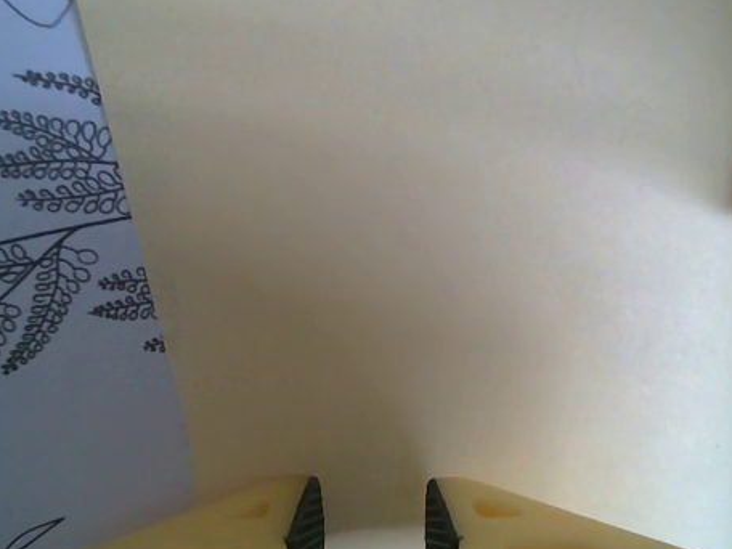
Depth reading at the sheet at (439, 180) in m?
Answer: 0.098
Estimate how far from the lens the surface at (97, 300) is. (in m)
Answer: 0.078
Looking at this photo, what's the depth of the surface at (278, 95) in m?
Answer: 0.085
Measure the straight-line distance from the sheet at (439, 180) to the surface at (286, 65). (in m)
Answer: 0.029
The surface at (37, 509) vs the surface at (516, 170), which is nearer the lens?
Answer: surface at (37, 509)
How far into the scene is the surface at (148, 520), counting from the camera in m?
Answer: 0.084
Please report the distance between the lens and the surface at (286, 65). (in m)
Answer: 0.085
